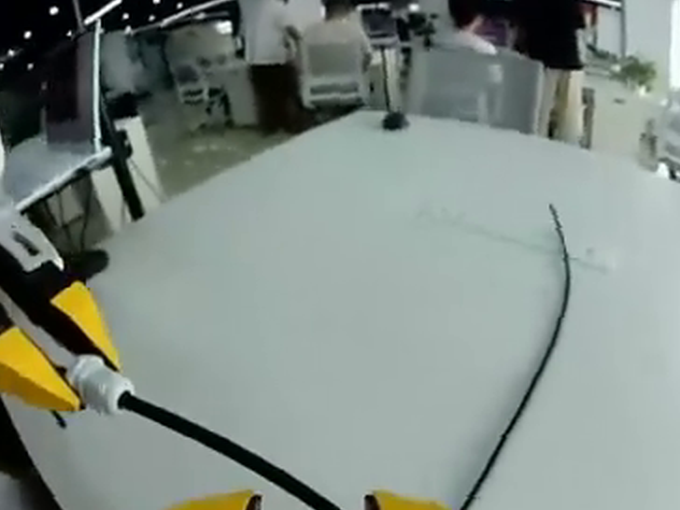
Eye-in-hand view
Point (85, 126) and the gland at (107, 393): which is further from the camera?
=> point (85, 126)
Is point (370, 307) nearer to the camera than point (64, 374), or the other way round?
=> point (64, 374)
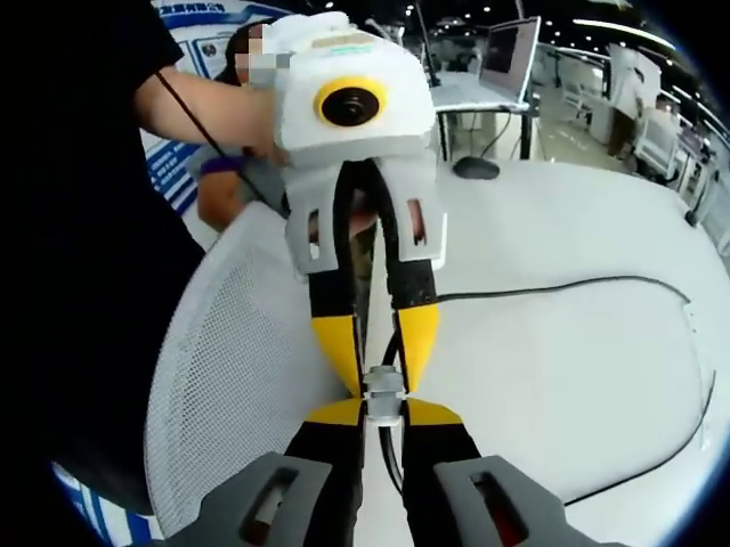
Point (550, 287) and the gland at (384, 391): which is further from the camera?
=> point (550, 287)
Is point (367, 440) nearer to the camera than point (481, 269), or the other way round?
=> point (367, 440)
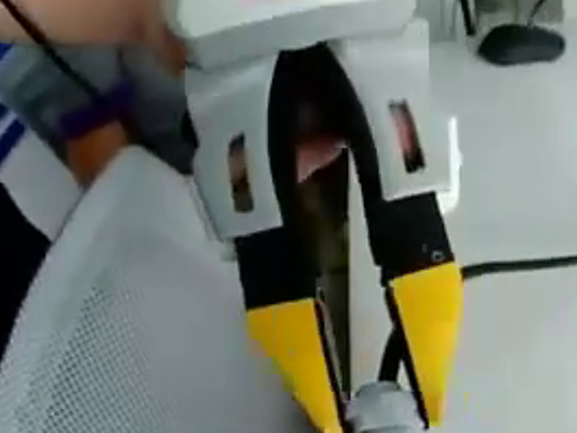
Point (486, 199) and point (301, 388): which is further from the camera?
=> point (486, 199)
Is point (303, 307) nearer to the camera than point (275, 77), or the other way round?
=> point (303, 307)
